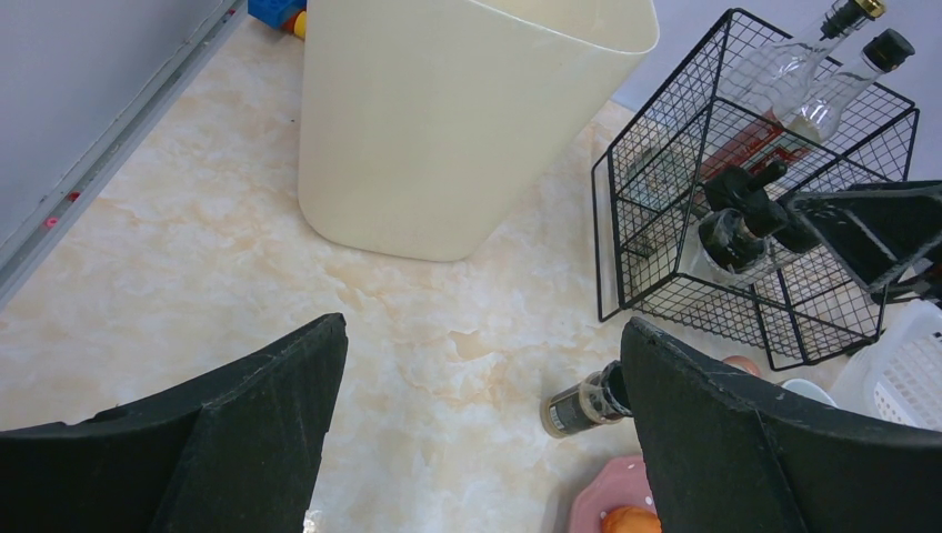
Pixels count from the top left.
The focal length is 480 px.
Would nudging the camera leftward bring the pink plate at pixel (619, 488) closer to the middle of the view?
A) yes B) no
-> B
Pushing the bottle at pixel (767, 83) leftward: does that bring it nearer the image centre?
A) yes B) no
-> A
